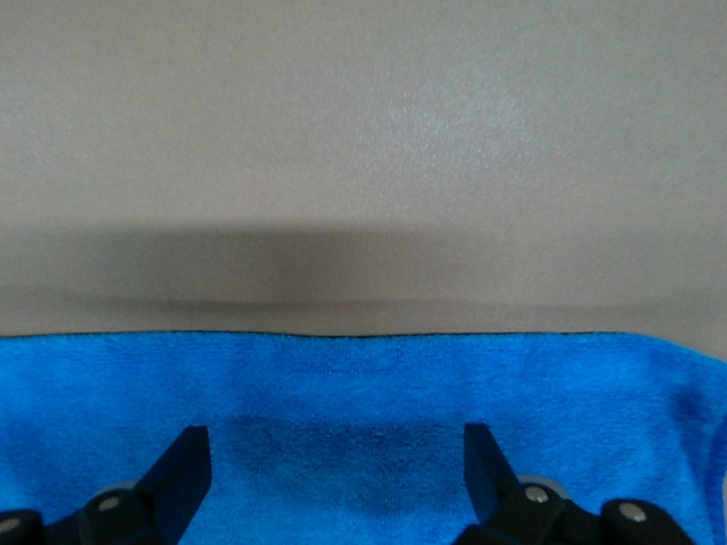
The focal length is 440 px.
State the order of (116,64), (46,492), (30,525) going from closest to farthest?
(30,525), (116,64), (46,492)

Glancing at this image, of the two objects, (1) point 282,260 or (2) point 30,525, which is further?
(1) point 282,260

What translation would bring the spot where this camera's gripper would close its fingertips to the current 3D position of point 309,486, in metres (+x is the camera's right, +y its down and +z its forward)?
(-0.010, 0.018, -0.004)

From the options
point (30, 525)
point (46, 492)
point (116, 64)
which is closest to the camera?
point (30, 525)

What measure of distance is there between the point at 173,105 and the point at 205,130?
0.041 feet

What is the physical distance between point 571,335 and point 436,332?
0.05 metres

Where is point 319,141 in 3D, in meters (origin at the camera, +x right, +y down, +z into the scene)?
(-0.015, -0.043, 0.142)

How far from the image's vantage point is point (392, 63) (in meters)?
0.14

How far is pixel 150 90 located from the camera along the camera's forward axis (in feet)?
0.46

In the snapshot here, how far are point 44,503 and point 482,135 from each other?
0.20 metres

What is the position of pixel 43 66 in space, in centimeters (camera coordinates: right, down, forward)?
(-10.2, -6.6, 13.7)

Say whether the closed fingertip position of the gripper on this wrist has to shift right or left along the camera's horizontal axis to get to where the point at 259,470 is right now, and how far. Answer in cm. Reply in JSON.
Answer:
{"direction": "left", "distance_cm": 2.8}

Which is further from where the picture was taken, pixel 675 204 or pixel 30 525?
pixel 675 204

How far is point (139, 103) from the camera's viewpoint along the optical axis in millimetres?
140

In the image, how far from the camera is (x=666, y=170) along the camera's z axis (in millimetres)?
144

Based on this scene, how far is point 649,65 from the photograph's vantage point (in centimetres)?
13.8

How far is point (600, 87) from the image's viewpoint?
0.457 feet

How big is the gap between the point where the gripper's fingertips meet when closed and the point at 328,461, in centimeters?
1.0

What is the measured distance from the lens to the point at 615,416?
15.5 centimetres

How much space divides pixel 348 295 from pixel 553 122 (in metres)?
0.09

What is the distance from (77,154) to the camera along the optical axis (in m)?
0.14

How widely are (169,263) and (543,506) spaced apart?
13.1 centimetres

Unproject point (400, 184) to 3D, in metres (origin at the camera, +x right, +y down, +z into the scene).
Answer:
(0.011, -0.030, 0.145)

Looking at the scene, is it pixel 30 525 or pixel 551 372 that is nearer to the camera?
pixel 30 525

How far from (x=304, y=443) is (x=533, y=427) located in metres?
0.08

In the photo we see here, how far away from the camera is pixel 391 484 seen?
0.524 feet

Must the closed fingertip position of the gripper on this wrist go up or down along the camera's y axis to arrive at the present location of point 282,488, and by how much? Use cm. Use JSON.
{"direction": "down", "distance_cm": 1.9}
